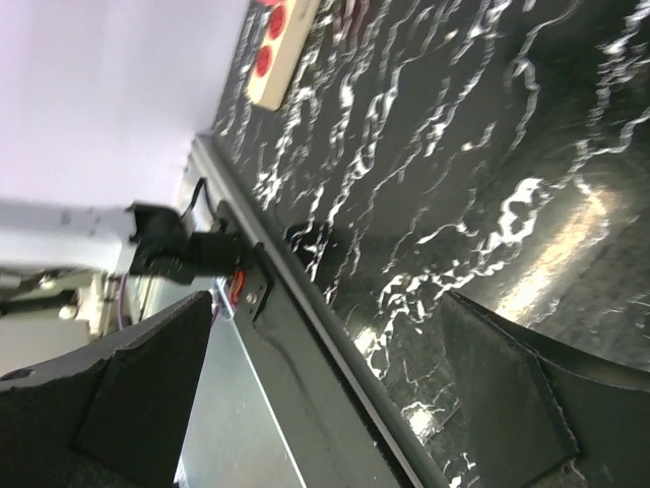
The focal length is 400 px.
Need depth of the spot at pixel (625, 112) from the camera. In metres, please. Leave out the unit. 0.21
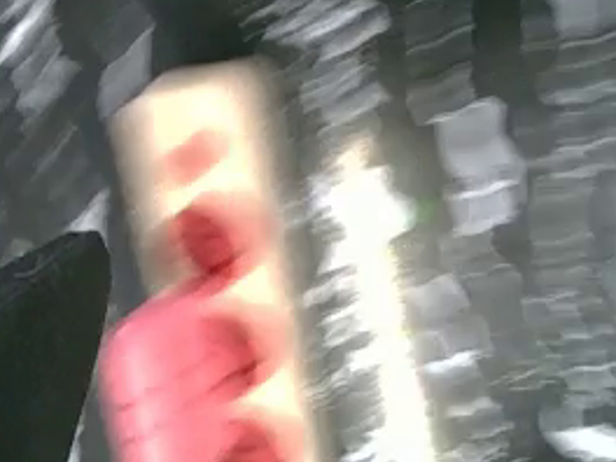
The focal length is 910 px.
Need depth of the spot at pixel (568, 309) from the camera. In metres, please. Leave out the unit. 0.38
